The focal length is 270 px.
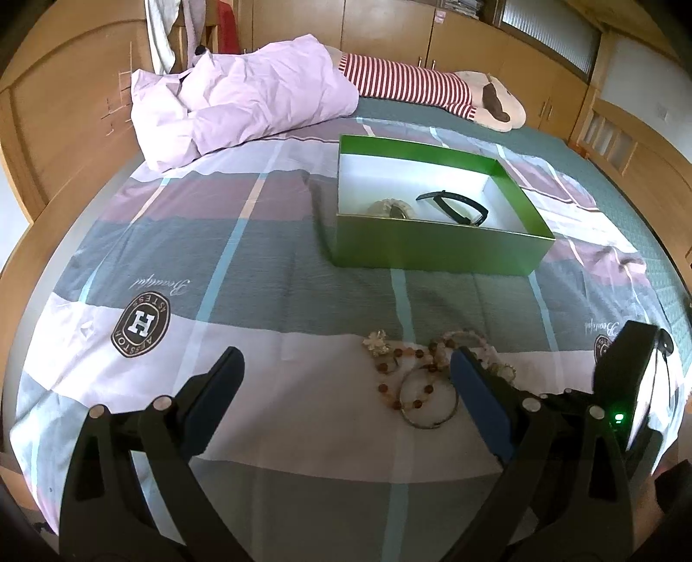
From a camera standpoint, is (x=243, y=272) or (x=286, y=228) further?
(x=286, y=228)

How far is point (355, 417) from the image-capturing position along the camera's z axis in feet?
0.634

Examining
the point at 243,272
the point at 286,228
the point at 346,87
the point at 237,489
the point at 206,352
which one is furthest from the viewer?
the point at 346,87

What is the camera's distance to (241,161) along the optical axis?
428 millimetres

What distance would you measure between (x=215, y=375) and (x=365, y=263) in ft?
0.717

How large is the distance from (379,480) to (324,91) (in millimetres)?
687

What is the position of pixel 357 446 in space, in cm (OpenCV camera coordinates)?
(0.9, 13.5, 17.8)

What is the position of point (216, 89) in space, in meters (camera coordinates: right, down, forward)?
(-0.279, -0.397, 0.416)

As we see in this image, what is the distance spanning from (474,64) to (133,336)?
57.91 inches

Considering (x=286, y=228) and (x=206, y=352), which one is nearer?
(x=206, y=352)

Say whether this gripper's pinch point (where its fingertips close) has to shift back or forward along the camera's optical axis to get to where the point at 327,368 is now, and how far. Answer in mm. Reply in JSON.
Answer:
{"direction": "forward", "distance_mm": 88}

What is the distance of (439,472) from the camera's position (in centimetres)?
16.3

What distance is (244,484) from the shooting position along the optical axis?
14.6cm

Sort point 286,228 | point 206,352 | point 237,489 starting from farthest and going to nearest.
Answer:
point 286,228
point 206,352
point 237,489

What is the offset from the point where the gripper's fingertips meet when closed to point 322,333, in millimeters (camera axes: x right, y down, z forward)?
(-21, 19, 108)

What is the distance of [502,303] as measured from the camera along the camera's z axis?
27.7 centimetres

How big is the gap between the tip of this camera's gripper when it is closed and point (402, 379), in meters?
0.114

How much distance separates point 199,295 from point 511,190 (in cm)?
45.1

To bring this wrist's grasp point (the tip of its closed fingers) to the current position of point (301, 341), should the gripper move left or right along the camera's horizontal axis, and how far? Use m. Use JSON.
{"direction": "left", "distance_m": 0.040}

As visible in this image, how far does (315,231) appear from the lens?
1.057 ft

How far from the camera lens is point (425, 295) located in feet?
0.904

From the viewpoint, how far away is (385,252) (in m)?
0.273

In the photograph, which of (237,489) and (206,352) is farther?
(206,352)

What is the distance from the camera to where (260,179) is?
39.2 cm

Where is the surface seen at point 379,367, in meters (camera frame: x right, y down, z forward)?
(0.029, 0.082, 0.222)

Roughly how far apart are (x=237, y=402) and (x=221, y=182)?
34.1cm

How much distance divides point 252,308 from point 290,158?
0.311m
